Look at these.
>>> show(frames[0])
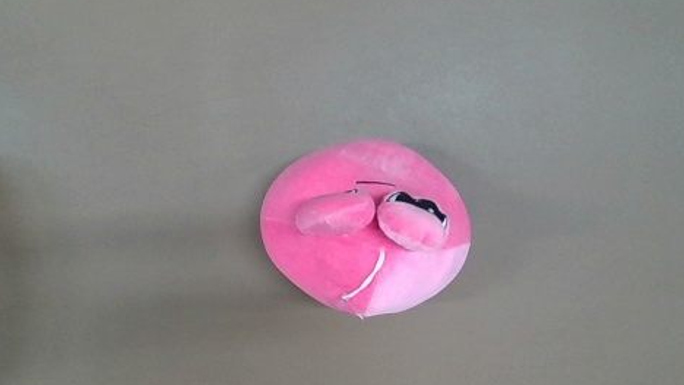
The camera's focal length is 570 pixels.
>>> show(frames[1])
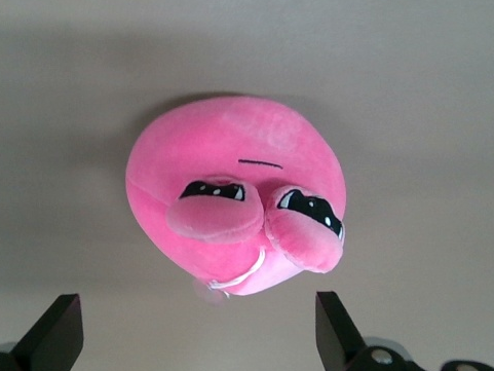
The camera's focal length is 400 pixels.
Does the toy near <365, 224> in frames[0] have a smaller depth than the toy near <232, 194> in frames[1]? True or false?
false
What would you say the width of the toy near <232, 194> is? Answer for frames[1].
169 mm
